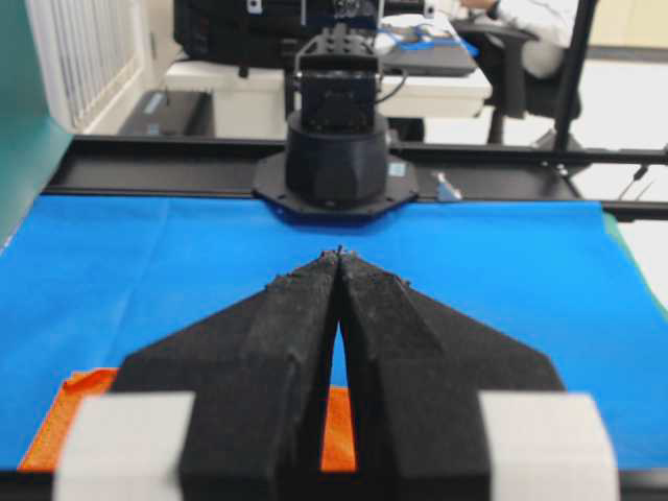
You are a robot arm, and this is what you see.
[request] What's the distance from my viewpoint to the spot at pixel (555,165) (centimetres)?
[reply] 92 cm
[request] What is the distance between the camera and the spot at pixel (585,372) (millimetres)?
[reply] 558 mm
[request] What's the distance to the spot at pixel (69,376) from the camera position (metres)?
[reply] 0.55 m
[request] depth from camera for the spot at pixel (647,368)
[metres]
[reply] 0.56 m
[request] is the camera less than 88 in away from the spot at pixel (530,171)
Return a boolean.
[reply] true
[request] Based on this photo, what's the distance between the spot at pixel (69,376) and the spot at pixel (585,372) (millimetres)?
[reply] 432 mm
